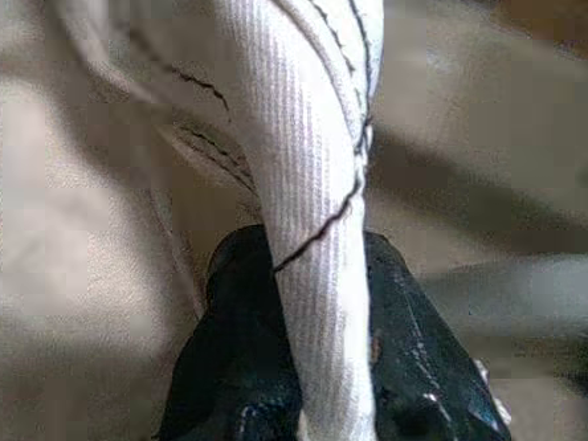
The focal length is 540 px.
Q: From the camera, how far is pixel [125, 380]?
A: Pixel [125, 380] is at a depth of 9.5 cm.
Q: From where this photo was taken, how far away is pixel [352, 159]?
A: Pixel [352, 159] sits 6.1 cm from the camera.
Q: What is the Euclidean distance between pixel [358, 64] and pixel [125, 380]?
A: Between pixel [358, 64] and pixel [125, 380], the distance is 6.9 cm.
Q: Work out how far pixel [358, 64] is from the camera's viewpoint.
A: The camera is separated from pixel [358, 64] by 6.2 cm.
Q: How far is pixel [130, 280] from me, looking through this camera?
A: The estimated depth of pixel [130, 280] from the camera is 9.9 cm.
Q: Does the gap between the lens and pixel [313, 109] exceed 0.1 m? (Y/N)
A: N
